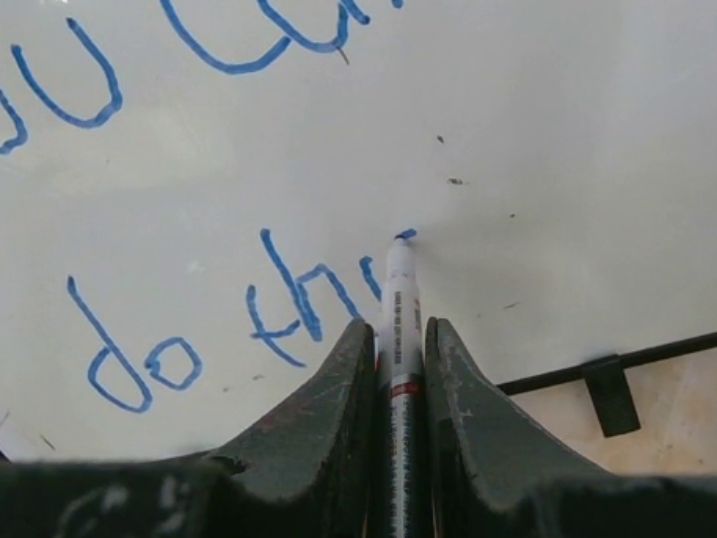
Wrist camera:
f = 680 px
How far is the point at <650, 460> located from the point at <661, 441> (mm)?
Approx. 8 mm

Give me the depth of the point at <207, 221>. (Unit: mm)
Approx. 213 mm

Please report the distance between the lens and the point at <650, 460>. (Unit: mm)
Approx. 234 mm

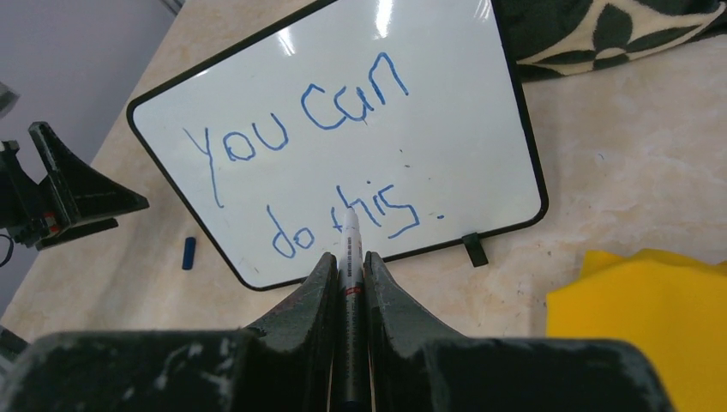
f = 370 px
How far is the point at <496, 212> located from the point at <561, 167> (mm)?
Approx. 94 mm

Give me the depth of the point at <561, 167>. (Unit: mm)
Approx. 334 mm

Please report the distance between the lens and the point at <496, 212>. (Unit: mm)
Approx. 293 mm

